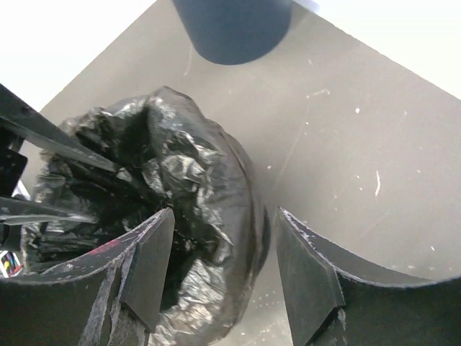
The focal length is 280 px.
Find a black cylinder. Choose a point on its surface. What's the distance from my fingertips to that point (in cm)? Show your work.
Where the fingertips would meet: at (223, 213), depth ≈ 14.9 cm
Black cylinder: at (231, 32), depth ≈ 50.9 cm
Ahead = object depth - fingertip depth = 50.9 - 14.9 = 36.0 cm
Right of the fingertips ≈ 0.6 cm
Down from the fingertips ≈ -28.0 cm
Straight-line distance = √(ahead² + right² + down²) = √(36.0² + 0.6² + (-28.0)²) = 45.6 cm
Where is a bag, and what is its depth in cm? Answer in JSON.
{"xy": [176, 160], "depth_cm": 26.5}
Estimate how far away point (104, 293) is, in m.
0.067
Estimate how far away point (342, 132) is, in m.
0.497
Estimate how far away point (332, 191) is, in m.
0.473
